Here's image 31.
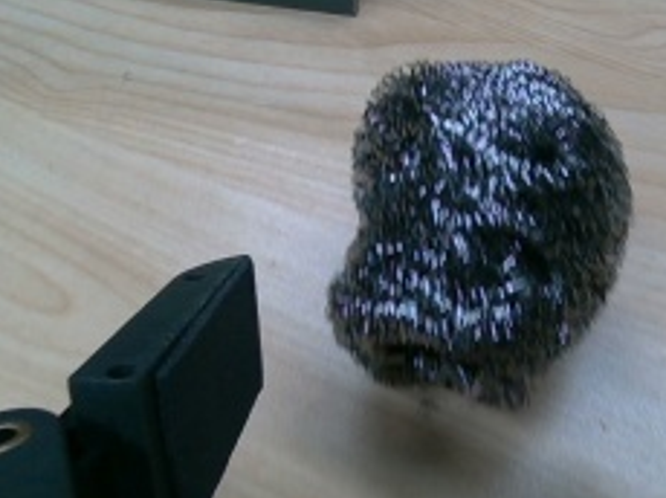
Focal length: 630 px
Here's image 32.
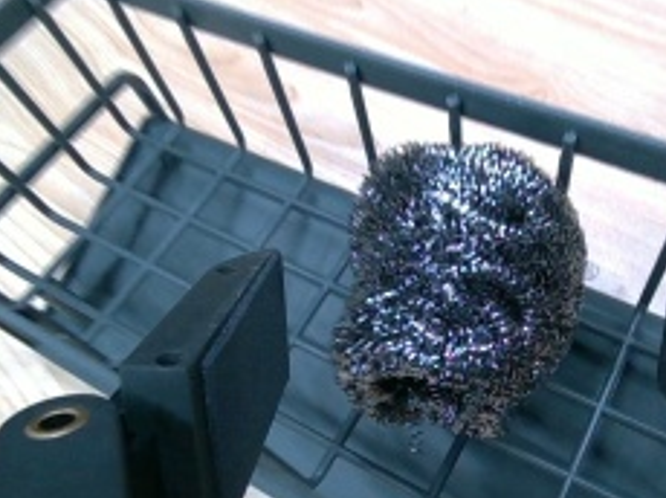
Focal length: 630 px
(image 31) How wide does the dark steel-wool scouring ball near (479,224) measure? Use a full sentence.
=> Width-wise, the dark steel-wool scouring ball near (479,224) comes in at 5 cm.
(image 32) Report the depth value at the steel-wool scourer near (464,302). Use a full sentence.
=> The steel-wool scourer near (464,302) appears at a camera distance of 12 cm.
